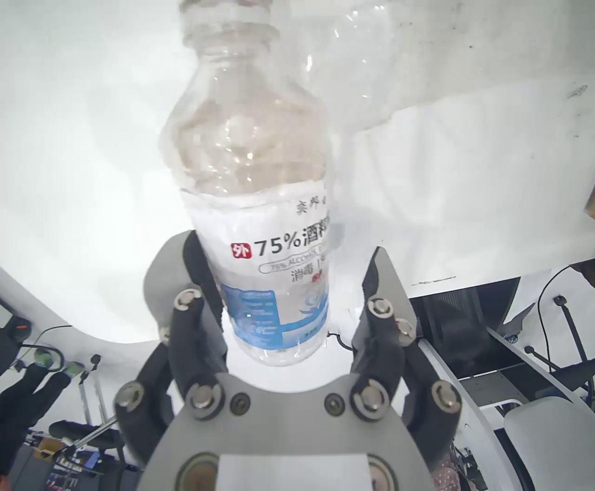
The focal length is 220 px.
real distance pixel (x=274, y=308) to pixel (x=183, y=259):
4.7cm
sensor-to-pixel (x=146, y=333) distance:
22.5cm
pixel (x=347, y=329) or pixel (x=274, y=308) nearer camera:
pixel (x=274, y=308)
